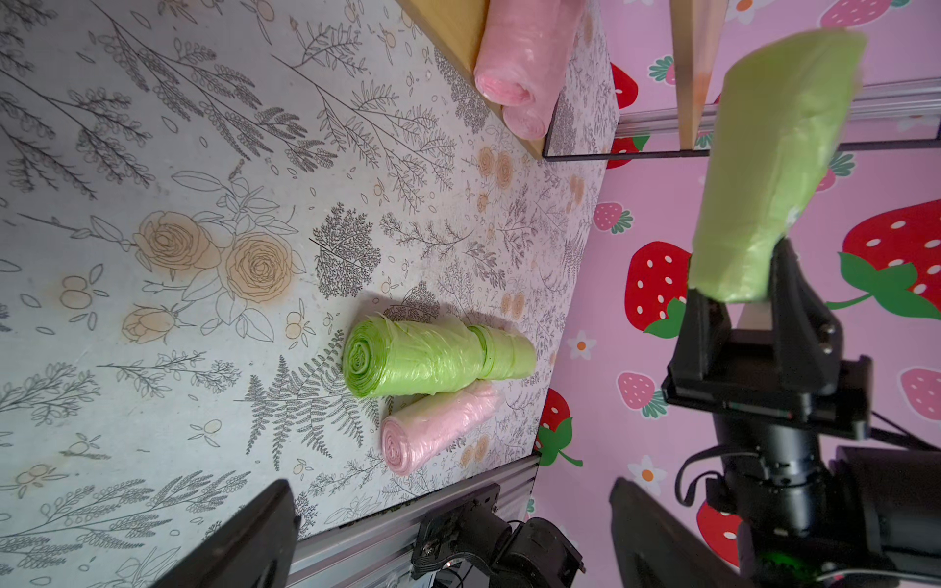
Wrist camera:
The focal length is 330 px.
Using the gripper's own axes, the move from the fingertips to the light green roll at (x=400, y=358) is 4 centimeters left, 5 centimeters down and 14 centimeters forward.
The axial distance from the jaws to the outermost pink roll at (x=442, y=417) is 17 centimeters.
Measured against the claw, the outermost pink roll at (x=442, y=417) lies left.
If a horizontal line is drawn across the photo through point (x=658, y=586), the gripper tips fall above it.
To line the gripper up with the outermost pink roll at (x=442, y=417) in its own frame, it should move 2 centimeters left and 14 centimeters down.
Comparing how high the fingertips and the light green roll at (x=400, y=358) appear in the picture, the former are lower.
